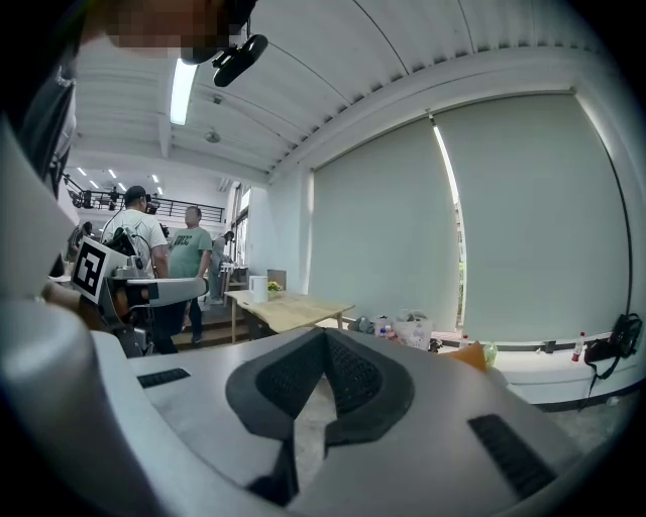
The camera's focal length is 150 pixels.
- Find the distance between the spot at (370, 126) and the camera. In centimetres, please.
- 141.0 cm
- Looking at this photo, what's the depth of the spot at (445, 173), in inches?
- 40.7 in
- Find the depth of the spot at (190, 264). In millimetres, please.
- 1363 mm
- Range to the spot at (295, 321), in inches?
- 37.1 in
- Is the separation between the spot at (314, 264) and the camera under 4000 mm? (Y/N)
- Y
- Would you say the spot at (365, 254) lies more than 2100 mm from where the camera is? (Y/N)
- N
